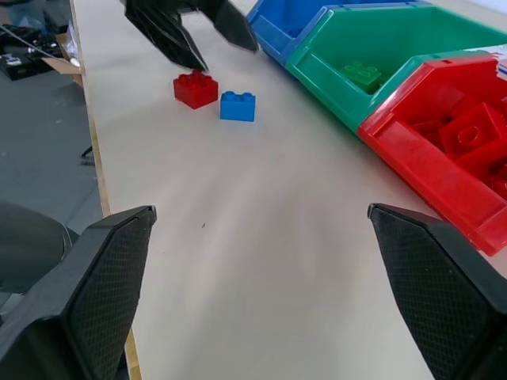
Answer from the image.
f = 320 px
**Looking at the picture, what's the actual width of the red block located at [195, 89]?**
About 0.045 metres, judging by the image.

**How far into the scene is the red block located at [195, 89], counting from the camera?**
That's 0.293 metres.

